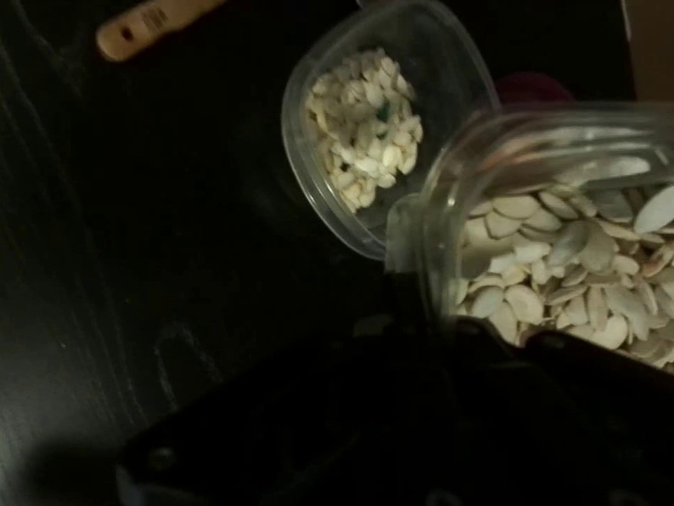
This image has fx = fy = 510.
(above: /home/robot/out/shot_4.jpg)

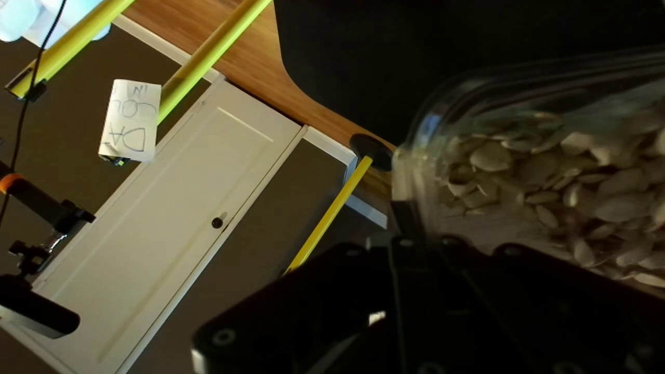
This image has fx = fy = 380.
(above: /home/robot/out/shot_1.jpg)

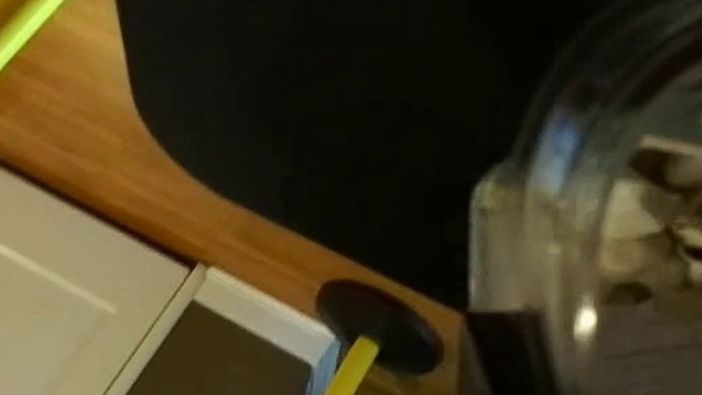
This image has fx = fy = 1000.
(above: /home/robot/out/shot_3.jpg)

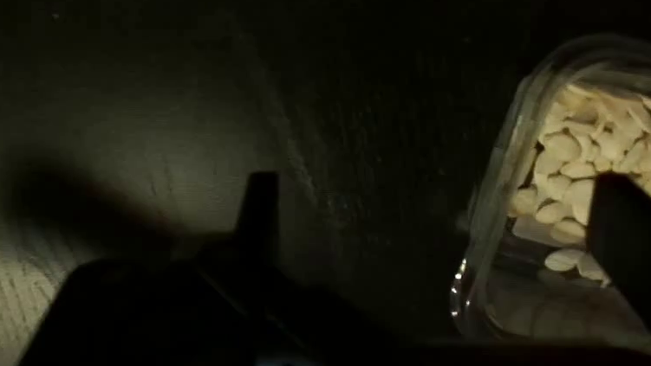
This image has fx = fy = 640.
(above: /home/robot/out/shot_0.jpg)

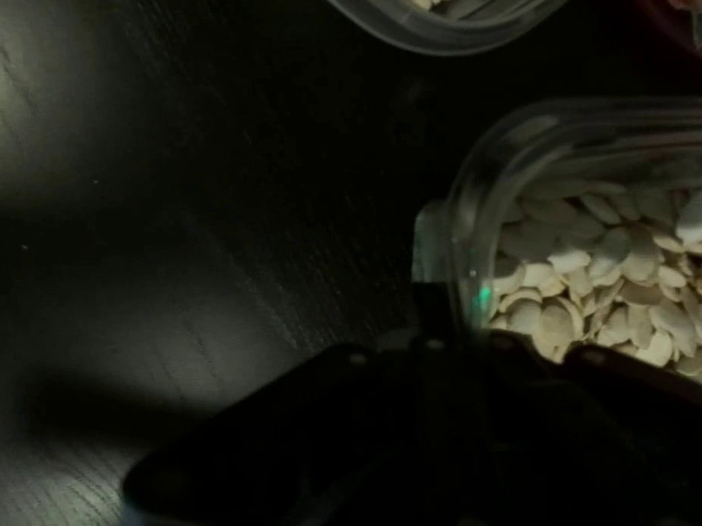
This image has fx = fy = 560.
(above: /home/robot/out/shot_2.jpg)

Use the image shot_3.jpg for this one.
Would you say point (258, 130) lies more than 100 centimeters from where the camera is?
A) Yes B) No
B
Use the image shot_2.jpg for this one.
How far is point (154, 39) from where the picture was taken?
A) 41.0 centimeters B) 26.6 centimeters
B
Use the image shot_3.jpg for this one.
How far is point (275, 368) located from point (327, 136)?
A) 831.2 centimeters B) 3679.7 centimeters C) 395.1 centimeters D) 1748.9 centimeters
C
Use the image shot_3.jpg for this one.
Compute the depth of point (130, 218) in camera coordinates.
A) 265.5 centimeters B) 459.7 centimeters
B
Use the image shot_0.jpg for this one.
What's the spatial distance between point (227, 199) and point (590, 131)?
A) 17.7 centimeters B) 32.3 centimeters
A
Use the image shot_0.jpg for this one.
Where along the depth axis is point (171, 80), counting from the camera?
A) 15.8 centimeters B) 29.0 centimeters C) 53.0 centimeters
B
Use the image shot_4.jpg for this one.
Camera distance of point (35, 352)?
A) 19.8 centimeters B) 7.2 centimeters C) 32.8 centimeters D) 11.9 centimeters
C
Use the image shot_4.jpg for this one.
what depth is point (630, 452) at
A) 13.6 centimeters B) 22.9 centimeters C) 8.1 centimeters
C
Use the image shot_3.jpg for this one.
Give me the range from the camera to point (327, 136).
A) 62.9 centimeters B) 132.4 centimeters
A
